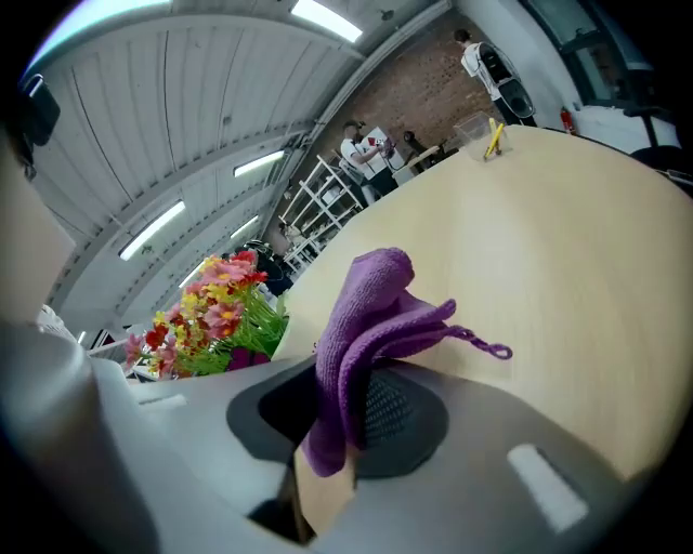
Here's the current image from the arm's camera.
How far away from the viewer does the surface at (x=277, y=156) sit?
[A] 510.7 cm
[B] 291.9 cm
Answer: B
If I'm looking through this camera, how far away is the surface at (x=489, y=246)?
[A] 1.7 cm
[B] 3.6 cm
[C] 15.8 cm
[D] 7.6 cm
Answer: C
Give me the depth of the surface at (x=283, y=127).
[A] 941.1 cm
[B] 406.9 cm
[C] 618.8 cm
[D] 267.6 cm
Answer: D
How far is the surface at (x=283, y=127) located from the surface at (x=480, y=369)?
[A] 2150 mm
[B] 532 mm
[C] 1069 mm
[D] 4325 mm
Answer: D
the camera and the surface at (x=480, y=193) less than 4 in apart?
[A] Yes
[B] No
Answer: B
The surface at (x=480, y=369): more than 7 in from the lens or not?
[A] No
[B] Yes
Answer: A
